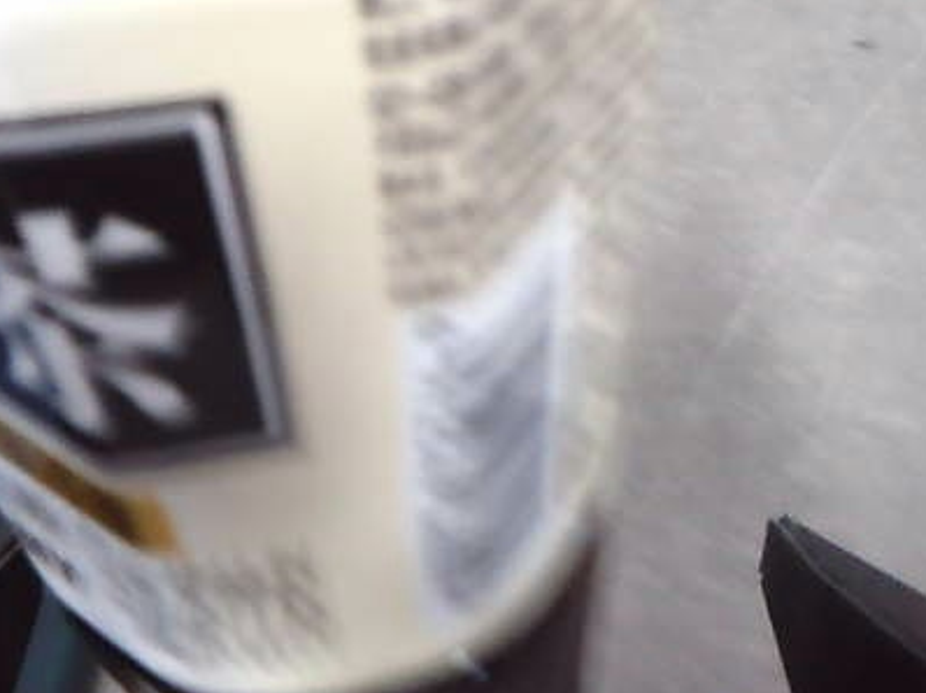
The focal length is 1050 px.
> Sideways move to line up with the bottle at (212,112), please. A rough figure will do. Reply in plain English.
Approximately 1 cm to the left.
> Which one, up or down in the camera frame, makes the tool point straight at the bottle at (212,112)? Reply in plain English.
Shift up, then it points at the bottle at (212,112).
